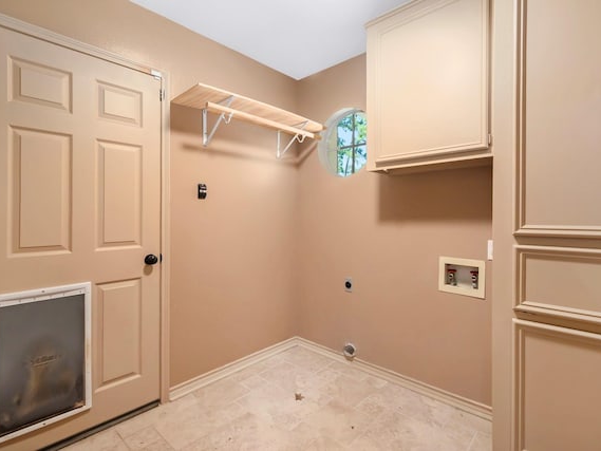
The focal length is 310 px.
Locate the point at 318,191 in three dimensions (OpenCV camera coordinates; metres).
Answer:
(0.16, -0.32, 2.89)

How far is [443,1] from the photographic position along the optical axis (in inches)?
69.4

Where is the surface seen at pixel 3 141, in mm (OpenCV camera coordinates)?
(-1446, -411, 1449)

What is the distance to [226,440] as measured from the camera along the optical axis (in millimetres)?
1727

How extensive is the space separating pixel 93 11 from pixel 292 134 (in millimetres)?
1675

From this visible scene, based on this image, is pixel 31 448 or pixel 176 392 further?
pixel 176 392

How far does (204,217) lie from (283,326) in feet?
4.44

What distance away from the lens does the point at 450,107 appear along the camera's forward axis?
1767 mm

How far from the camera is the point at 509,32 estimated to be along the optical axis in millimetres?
1398

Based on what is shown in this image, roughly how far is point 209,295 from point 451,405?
1871 millimetres

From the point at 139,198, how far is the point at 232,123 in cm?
96

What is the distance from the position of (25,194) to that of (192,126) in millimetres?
1080

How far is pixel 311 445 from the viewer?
1.72 m

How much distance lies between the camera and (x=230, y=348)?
2.49 metres

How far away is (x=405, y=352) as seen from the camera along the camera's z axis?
7.72 feet

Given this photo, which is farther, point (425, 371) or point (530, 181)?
point (425, 371)

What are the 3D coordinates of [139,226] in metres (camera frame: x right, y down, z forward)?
(-1.03, 0.01, 1.93)

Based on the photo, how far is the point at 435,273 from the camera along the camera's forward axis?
7.23ft

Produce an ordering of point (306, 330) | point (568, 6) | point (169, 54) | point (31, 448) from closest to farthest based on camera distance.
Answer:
1. point (568, 6)
2. point (31, 448)
3. point (169, 54)
4. point (306, 330)

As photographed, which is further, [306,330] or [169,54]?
[306,330]

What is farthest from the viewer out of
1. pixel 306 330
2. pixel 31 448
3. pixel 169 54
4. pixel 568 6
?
pixel 306 330

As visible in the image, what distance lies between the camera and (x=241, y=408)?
6.64 feet

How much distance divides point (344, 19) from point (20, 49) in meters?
1.88
